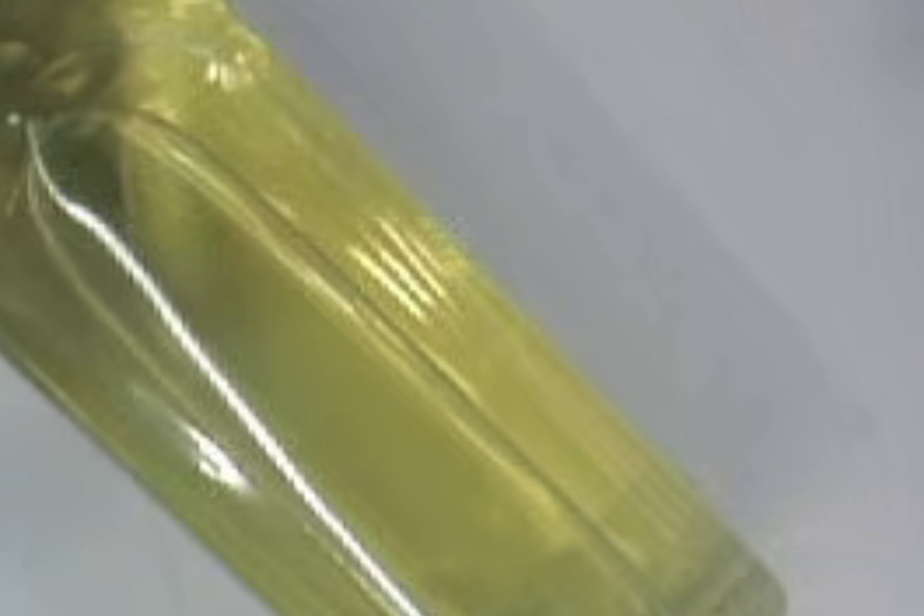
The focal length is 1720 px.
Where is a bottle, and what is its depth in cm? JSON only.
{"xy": [302, 386], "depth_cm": 24.8}
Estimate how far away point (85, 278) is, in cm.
24.3
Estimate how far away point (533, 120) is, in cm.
30.8
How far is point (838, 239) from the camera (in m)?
0.318
